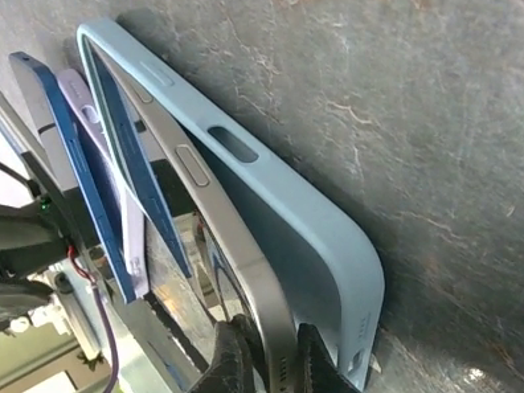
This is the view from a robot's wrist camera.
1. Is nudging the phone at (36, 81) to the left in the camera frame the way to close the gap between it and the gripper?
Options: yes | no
no
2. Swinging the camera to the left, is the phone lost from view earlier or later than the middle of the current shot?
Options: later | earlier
later
